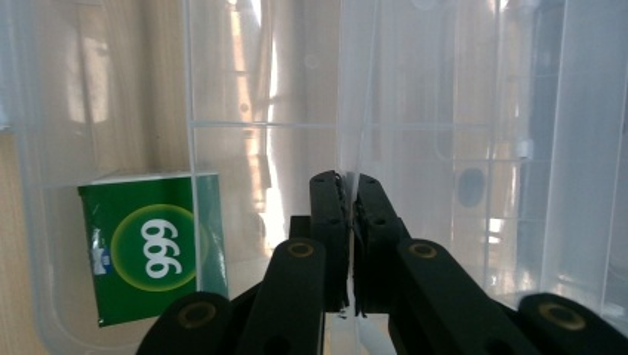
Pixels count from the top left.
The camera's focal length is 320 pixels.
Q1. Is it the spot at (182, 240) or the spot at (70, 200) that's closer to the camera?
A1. the spot at (182, 240)

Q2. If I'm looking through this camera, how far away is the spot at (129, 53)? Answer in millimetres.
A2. 244 millimeters

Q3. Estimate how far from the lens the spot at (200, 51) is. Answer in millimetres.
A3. 255 millimeters

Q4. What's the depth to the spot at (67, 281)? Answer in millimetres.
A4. 243 millimeters

